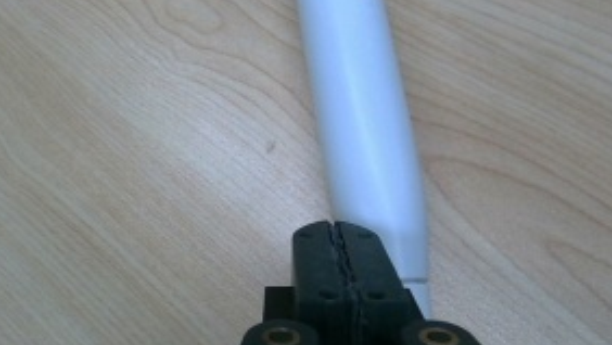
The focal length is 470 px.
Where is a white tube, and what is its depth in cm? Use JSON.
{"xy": [359, 94], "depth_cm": 12.8}
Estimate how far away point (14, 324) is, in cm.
13.6
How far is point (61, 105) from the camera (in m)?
0.157
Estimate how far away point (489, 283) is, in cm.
12.3
